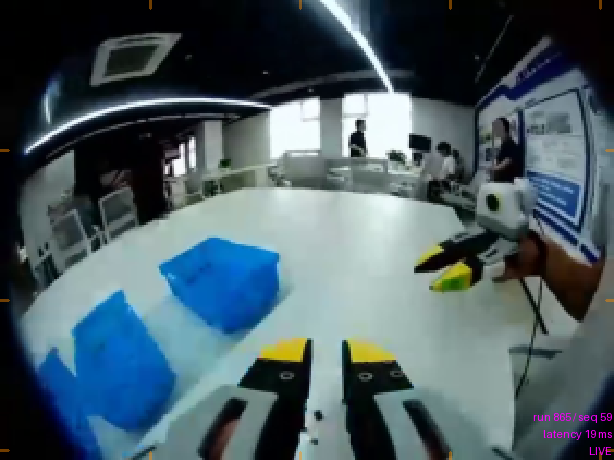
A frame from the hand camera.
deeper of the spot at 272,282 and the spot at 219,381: The spot at 272,282.
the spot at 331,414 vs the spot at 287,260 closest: The spot at 331,414.
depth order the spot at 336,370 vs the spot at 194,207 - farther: The spot at 194,207.
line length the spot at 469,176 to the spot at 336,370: 4.729 m.
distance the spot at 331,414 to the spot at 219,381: 0.109 m.
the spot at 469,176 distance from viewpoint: 3.254 m.
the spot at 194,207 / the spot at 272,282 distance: 0.826 m.
